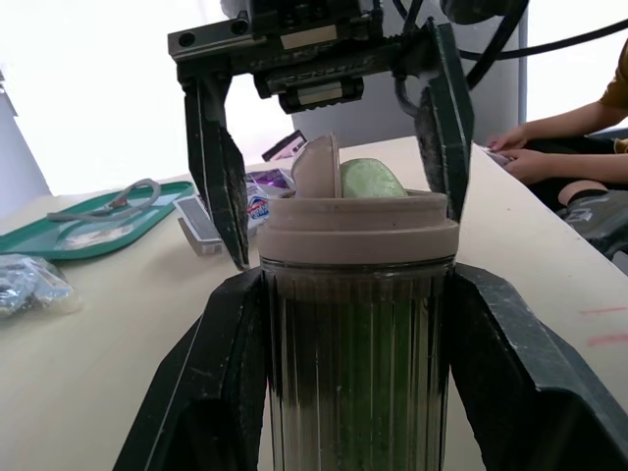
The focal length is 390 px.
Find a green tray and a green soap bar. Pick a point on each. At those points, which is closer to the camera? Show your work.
Green tray: at (75, 239), depth: about 46.5 cm
Green soap bar: at (365, 177), depth: about 8.9 cm
Comparison: 8.9 < 46.5
Answer: green soap bar
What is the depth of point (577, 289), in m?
0.213
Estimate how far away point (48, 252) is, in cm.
41.9
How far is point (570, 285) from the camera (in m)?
0.218
